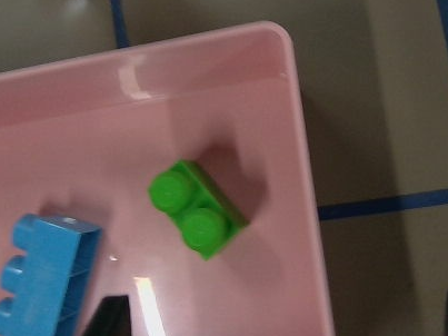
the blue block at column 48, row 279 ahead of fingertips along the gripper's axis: 187 mm
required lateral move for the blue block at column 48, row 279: Left
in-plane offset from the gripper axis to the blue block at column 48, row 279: Left: 151 mm and down: 72 mm
